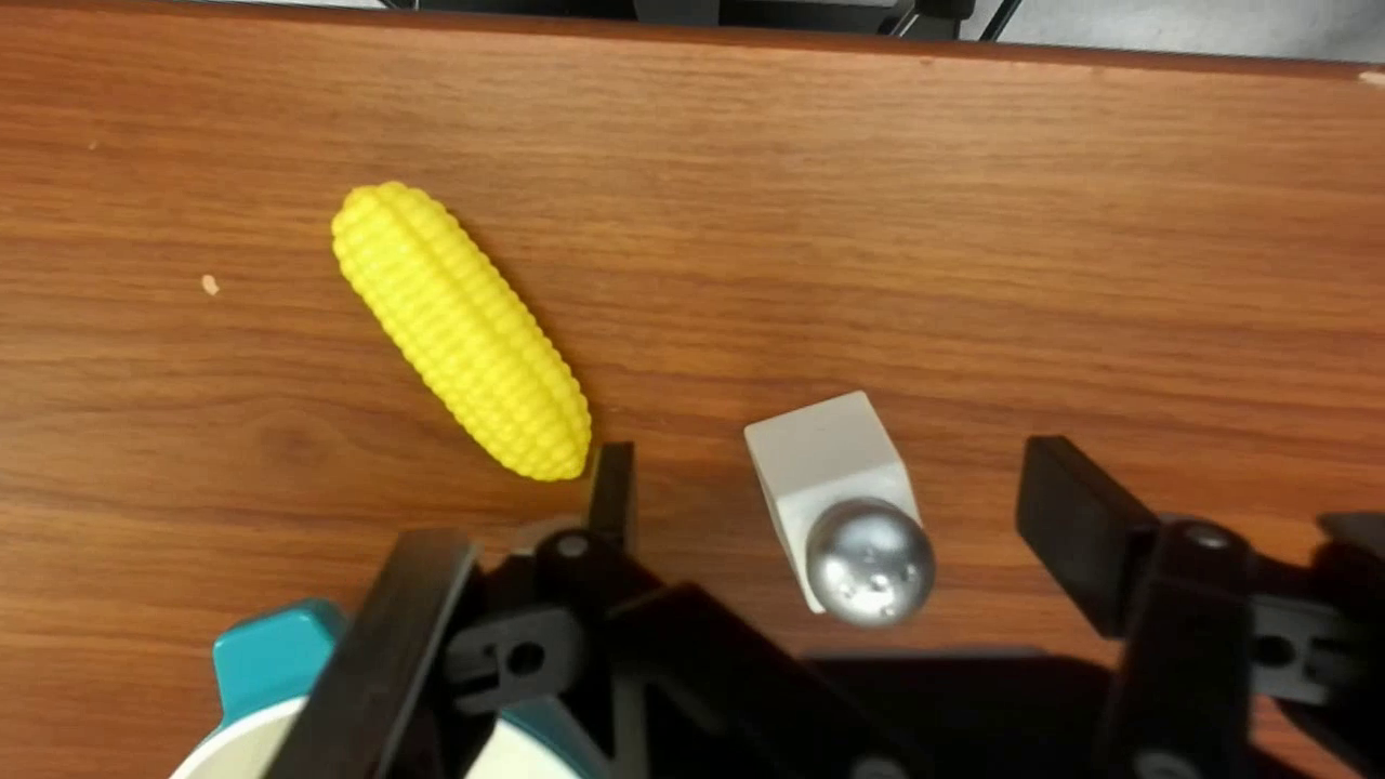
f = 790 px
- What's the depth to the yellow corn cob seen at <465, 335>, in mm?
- 198 millimetres
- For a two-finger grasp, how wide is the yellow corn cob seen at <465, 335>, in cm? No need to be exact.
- 3 centimetres
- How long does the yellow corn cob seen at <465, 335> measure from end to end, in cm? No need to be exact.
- 9 centimetres
